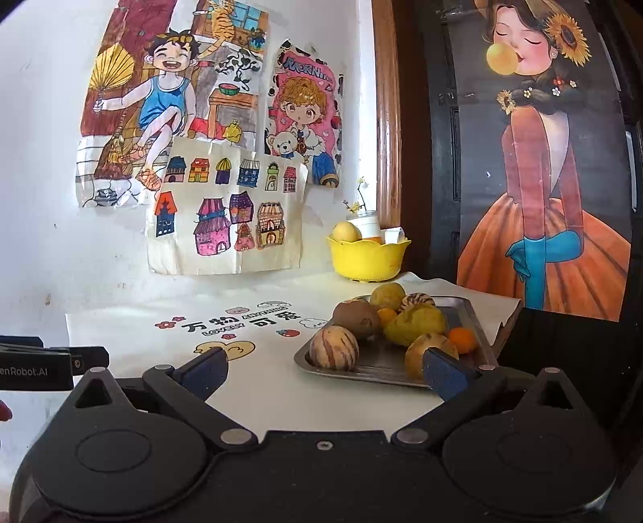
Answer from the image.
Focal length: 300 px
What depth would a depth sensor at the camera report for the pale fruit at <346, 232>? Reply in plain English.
Its depth is about 660 mm.
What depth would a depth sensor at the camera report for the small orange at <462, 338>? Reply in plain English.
Its depth is about 307 mm.
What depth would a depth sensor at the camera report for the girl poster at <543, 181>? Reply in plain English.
Its depth is about 695 mm.
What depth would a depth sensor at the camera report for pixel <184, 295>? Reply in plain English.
Its depth is about 532 mm.
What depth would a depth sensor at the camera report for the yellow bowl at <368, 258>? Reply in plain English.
Its depth is about 667 mm.
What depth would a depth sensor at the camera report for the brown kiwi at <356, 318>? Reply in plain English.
Its depth is about 354 mm.
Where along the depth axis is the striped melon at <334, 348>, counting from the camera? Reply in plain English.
It's roughly 270 mm from the lens.
